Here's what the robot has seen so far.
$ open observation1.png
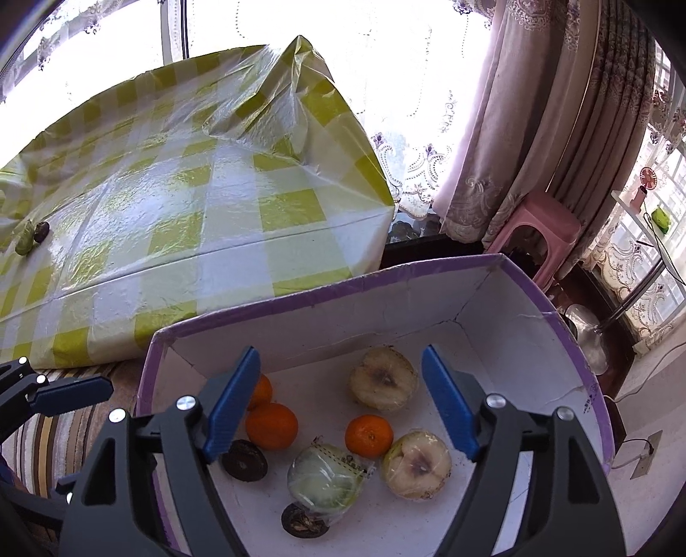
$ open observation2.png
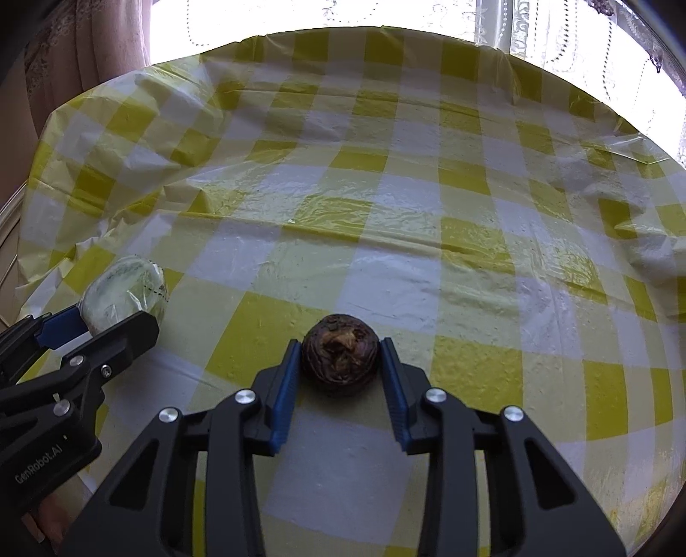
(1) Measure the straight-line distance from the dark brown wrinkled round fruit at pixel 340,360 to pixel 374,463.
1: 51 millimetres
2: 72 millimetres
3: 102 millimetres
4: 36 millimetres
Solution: 1
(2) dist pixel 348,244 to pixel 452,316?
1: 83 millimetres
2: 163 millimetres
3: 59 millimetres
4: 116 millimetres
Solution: 1
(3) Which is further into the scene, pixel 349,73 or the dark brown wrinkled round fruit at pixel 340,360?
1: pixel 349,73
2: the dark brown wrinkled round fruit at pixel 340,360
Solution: 1
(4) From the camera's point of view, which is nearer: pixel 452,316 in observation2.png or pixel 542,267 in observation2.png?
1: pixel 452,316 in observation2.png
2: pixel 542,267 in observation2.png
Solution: 1
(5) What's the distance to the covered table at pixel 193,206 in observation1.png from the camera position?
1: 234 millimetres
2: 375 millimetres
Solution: 1
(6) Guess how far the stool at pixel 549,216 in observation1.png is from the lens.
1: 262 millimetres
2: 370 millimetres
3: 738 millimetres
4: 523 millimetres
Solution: 3
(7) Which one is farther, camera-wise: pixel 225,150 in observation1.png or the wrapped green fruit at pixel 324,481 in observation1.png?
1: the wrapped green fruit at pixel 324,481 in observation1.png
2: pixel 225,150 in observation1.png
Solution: 2
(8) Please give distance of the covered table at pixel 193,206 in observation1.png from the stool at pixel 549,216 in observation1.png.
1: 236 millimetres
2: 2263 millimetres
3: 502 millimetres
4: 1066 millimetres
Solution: 4
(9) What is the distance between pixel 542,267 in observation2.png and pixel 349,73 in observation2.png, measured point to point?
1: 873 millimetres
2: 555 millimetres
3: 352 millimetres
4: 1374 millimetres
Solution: 3
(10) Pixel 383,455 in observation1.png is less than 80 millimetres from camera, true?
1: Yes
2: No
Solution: 2
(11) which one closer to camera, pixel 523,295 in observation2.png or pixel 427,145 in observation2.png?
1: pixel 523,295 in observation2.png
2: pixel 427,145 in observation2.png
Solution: 1
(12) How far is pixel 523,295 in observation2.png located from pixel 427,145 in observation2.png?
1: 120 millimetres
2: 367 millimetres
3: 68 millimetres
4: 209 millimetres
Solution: 4
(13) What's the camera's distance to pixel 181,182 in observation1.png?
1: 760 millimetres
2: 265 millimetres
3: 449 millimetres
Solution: 2
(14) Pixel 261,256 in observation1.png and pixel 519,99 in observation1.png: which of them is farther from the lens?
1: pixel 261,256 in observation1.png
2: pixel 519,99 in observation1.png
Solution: 2
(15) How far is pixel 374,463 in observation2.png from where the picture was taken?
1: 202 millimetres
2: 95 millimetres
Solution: 2
